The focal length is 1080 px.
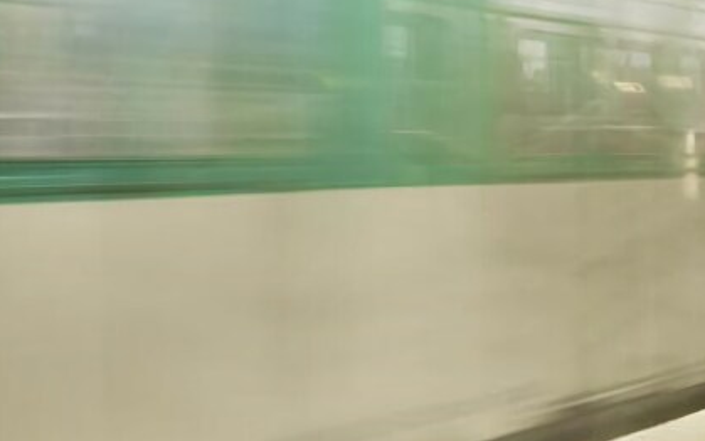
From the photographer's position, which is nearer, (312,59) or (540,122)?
(312,59)

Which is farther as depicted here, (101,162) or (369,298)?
(369,298)

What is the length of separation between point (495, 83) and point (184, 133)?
111 cm

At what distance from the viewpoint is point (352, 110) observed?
2.96 metres

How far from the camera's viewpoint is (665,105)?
3.93 m

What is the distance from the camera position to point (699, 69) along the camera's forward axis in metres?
4.09

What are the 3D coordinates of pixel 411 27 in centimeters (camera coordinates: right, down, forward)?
(17, -55, 309)

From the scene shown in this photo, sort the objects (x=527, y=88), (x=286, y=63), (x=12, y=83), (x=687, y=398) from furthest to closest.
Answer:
(x=687, y=398)
(x=527, y=88)
(x=286, y=63)
(x=12, y=83)

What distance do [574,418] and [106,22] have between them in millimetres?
2091

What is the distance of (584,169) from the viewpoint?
3.64 meters

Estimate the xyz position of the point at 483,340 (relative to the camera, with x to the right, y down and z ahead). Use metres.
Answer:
(0.41, 0.38, 3.38)

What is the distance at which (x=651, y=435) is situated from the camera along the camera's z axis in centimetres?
386

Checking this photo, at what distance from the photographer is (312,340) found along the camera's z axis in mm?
2943

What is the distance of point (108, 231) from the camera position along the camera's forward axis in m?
2.53

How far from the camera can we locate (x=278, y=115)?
9.22ft

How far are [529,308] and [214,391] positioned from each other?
1.20 meters

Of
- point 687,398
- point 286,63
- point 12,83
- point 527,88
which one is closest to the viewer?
point 12,83

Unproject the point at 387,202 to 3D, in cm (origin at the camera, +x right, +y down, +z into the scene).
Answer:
(10, -5, 307)

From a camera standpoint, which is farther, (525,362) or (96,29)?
(525,362)

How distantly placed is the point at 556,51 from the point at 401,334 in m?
1.10

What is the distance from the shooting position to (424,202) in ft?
10.4

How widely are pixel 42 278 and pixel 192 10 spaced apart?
73 cm

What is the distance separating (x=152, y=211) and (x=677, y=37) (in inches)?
89.4
